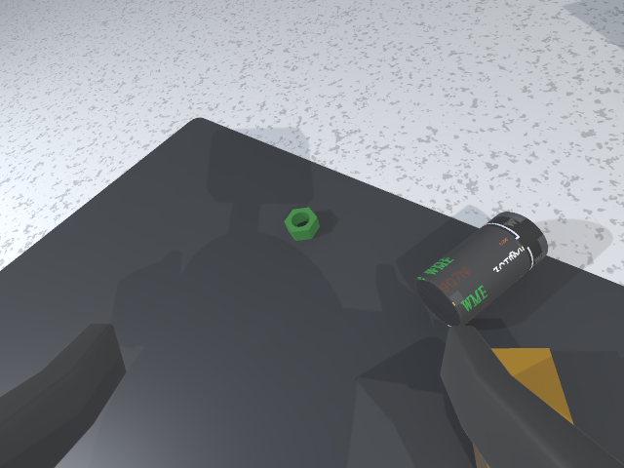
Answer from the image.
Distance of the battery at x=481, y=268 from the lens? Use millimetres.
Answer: 142
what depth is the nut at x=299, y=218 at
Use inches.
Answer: 8.1
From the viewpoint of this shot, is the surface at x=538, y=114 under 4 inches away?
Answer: No
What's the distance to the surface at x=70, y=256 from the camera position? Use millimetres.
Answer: 230
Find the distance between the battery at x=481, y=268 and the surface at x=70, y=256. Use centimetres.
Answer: 23.6
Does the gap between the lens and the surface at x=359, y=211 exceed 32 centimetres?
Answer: No
